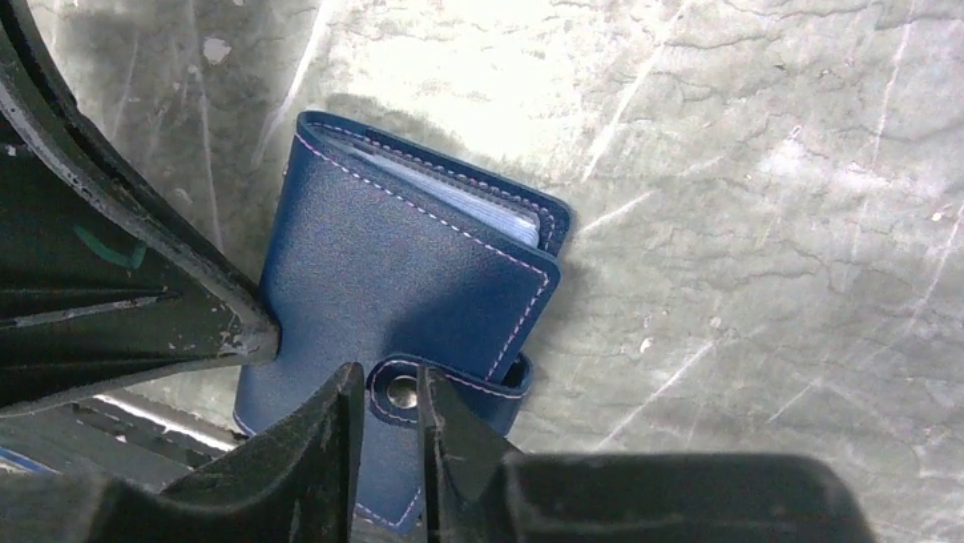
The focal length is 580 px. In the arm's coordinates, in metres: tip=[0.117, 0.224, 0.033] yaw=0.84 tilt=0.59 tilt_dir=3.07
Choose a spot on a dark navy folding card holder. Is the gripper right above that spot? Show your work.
Dark navy folding card holder: at (411, 274)
Going straight down, the gripper lands at: (398, 368)
Gap right in the picture: about 0.001 m
Gap up in the picture: about 0.025 m
Picture right, in the arm's axes = (cos(yaw), sin(yaw)) = (cos(0.84), sin(0.84)) = (0.667, 0.745)
Picture up, in the arm's axes = (-sin(yaw), cos(yaw)) = (-0.745, 0.667)
Move = gap right * picture right + gap up * picture up = 0.001 * (0.667, 0.745) + 0.025 * (-0.745, 0.667) = (-0.018, 0.017) m
Goal = tip + move = (0.117, 0.224) + (-0.018, 0.017) = (0.099, 0.241) m
Distance to move = sqrt((-0.018)^2 + 0.017^2) = 0.025 m
Lined up (within 0.02 m)? 0.025 >= 0.02, so no
